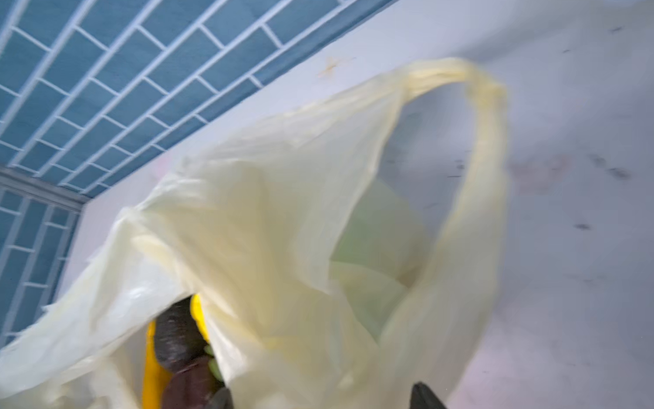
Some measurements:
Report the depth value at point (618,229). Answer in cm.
15.9

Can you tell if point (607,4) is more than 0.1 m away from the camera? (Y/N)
Y

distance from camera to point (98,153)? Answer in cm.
56.6

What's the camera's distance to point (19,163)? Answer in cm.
58.4

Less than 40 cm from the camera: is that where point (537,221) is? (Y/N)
Y

